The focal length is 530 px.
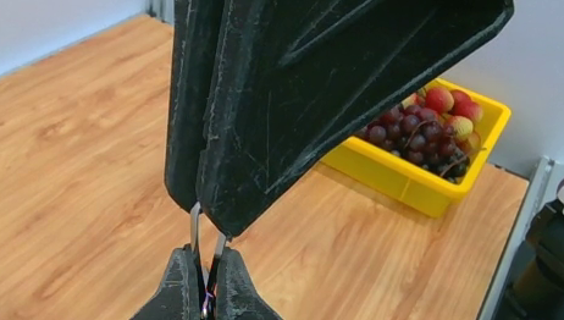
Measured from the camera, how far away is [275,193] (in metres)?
0.112

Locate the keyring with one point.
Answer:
(194, 224)

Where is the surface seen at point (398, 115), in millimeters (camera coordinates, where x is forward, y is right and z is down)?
(699, 145, -55)

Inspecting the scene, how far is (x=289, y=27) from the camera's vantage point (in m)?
0.102

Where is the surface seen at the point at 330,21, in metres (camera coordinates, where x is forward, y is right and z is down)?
(0.108, 0.009, -0.027)

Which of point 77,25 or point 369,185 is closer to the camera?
point 369,185

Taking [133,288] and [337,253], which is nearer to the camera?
[133,288]

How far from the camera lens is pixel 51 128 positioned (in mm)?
676

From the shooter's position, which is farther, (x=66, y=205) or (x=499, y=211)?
(x=499, y=211)

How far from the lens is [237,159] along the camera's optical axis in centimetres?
10.4

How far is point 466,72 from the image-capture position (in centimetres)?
82.4

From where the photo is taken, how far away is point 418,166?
64.9 cm

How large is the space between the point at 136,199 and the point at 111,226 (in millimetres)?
51

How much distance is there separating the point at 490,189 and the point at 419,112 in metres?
0.155

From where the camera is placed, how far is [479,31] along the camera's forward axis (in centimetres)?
12.4

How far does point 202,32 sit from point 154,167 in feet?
1.848

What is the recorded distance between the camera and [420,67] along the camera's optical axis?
124 millimetres

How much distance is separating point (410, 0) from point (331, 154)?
1.912 feet
